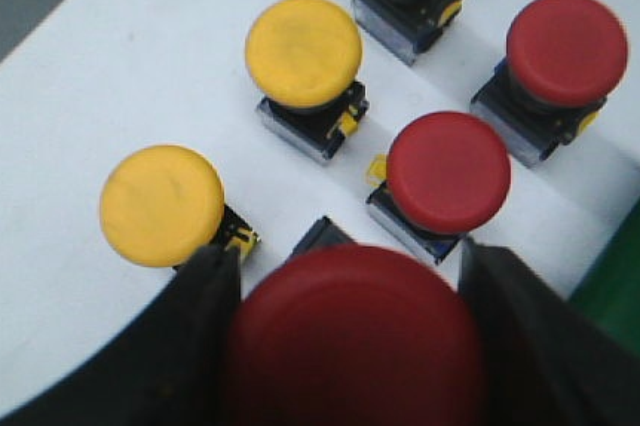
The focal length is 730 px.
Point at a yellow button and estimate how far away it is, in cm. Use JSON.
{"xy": [162, 196], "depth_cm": 22.3}
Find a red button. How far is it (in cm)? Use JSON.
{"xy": [354, 374], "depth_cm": 9.9}
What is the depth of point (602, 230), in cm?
29.1
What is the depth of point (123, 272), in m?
0.289
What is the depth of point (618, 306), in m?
0.214
